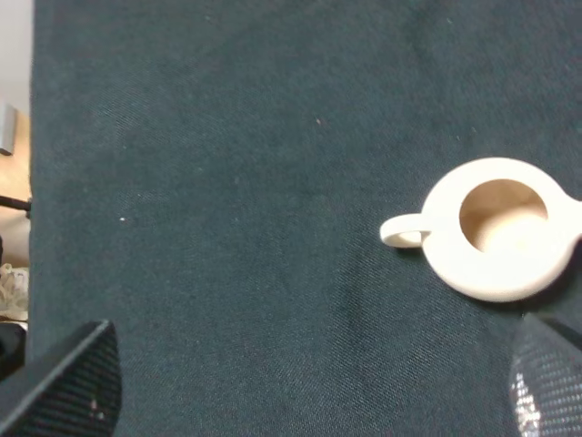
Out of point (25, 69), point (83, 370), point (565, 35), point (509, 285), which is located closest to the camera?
point (83, 370)

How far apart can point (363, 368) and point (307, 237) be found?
9.1 centimetres

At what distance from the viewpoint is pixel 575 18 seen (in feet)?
1.257

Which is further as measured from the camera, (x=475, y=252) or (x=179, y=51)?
(x=179, y=51)

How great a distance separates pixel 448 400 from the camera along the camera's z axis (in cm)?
33.5

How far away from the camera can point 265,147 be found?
0.395 m

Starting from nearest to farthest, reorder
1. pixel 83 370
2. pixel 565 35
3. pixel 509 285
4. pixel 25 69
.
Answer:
pixel 83 370 < pixel 509 285 < pixel 565 35 < pixel 25 69

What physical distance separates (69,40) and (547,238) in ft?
1.241

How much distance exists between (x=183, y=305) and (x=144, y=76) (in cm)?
17.9

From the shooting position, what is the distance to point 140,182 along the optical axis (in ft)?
1.324

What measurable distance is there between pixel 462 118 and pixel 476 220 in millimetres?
76

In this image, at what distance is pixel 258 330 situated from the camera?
364mm

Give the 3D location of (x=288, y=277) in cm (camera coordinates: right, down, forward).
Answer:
(-0.1, 4.1, 36.9)

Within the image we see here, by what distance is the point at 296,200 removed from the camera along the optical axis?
1.252 feet

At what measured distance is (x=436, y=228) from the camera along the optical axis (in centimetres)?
32.0

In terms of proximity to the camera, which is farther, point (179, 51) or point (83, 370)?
point (179, 51)

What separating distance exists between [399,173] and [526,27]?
0.136m

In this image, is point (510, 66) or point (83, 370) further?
point (510, 66)

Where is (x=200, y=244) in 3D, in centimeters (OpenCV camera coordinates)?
(-6.3, 2.0, 38.5)

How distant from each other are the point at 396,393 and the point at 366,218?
11.2cm

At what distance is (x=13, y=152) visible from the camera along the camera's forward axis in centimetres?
110.4

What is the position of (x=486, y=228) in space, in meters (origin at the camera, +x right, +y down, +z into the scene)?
(0.123, 0.008, 0.349)

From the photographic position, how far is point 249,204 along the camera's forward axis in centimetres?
38.6
